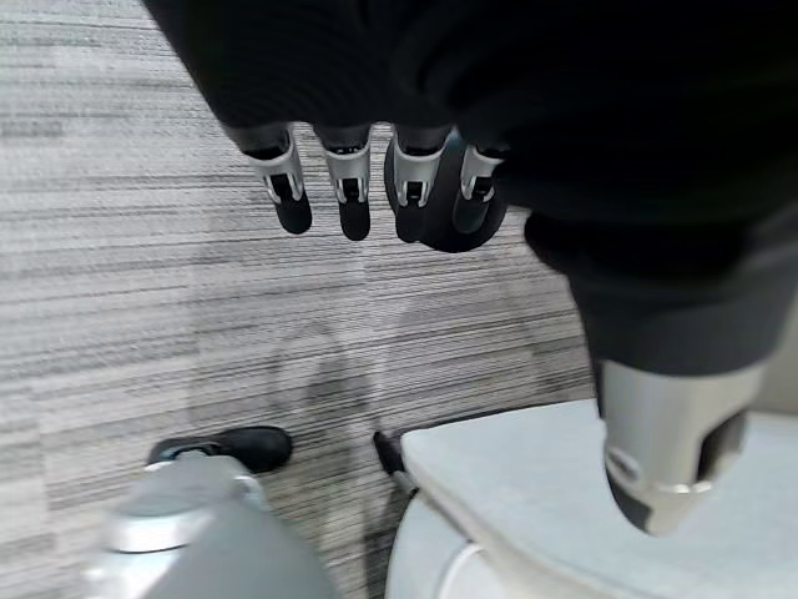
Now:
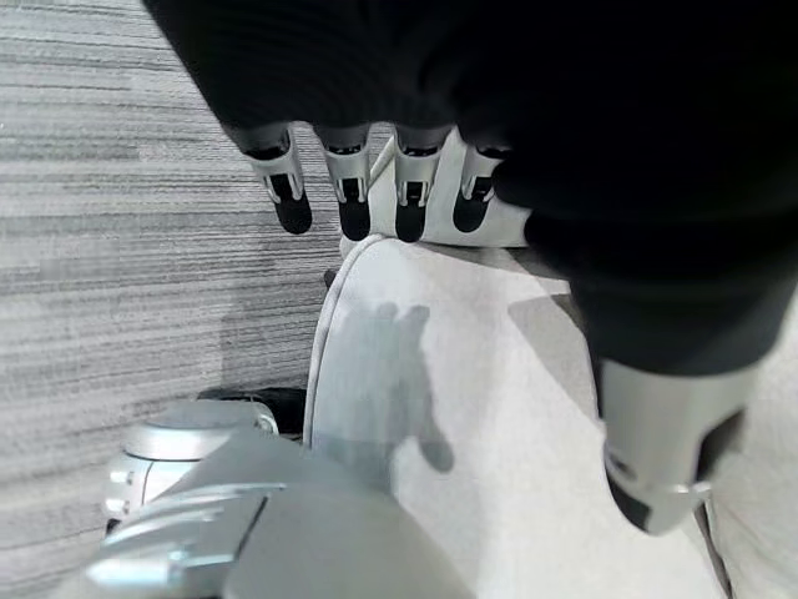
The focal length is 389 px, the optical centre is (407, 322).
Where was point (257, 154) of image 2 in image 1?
on the gripper
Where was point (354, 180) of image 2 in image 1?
on the gripper
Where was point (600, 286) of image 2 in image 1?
on the gripper
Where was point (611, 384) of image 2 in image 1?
on the gripper
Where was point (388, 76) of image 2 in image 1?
on the gripper
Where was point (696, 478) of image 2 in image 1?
on the gripper
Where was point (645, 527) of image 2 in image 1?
on the gripper
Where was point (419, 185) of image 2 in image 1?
on the gripper
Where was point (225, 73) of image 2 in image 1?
on the gripper
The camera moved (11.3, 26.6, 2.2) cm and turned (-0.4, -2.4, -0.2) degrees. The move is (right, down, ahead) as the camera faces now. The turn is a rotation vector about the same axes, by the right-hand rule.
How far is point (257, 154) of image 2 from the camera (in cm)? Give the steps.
In image 1: it moves with the camera, so can't triangulate
Estimated depth: about 12.3 cm
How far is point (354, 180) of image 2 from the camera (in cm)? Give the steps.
In image 1: it moves with the camera, so can't triangulate
Estimated depth: about 16.5 cm
